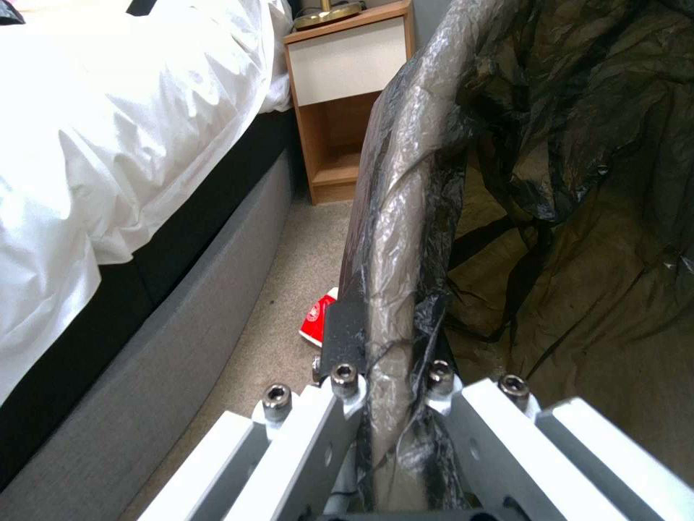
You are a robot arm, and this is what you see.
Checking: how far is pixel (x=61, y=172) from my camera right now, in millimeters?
380mm
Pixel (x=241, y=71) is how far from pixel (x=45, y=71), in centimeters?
36.9cm
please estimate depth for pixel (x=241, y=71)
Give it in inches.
28.7in
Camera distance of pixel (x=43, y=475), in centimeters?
41.2cm
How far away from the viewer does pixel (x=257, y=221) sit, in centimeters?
80.2cm
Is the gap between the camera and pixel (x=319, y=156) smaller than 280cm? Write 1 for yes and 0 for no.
1
